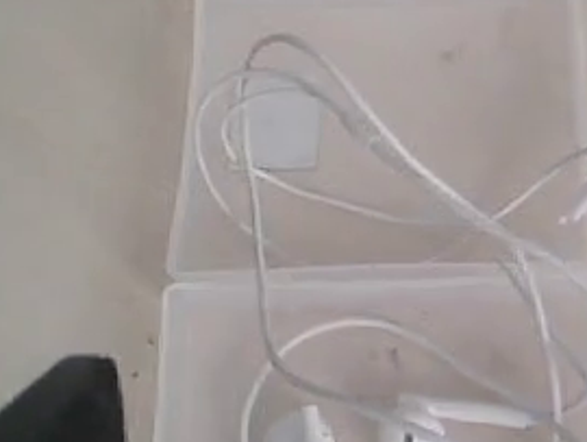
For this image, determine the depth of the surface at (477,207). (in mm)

About 284 mm

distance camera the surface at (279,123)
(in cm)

About 30.4 cm

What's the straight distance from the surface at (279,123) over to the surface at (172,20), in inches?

About 2.0 in

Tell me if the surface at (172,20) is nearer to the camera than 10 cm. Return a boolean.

False

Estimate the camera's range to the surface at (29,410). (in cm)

About 10.5 cm

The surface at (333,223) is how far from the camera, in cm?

About 28.8 cm

